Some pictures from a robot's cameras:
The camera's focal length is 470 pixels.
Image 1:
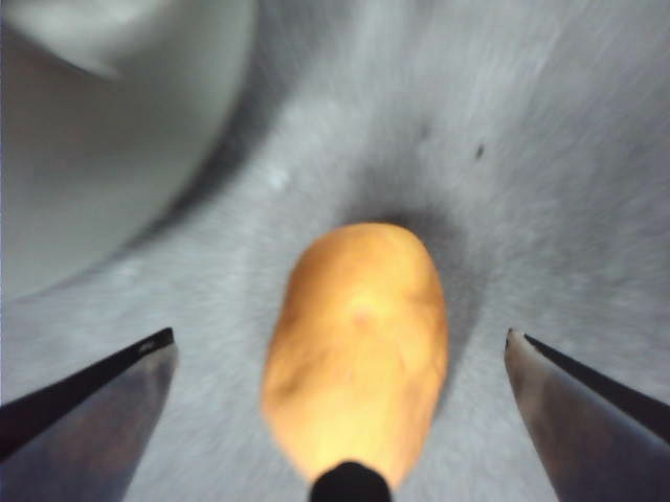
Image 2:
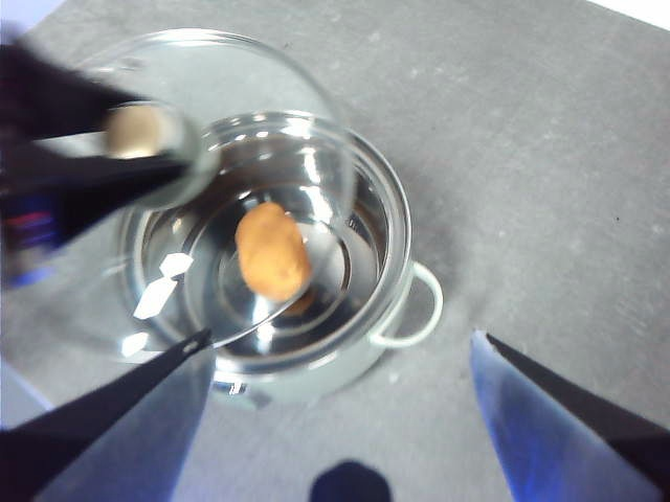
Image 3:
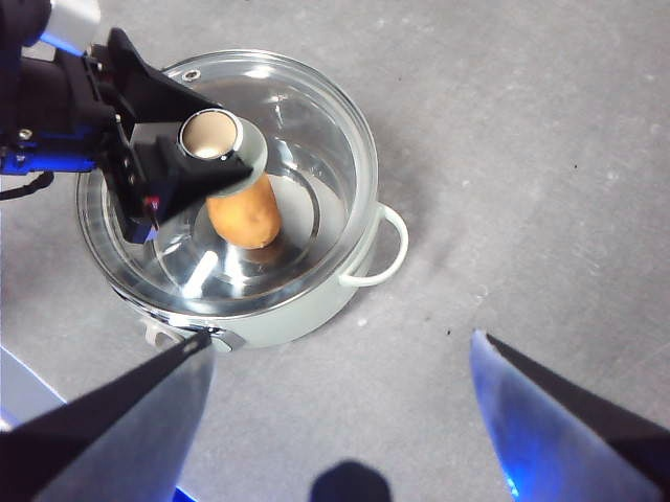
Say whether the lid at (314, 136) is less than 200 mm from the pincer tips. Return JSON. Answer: {"estimate": false}
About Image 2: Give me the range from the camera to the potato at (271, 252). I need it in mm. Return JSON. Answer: {"estimate_mm": 405}
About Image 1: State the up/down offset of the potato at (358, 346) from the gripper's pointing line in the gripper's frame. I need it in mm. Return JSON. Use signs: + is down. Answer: {"down_mm": 8}
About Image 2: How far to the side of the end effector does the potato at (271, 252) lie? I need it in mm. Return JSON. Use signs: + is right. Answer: {"right_mm": -61}
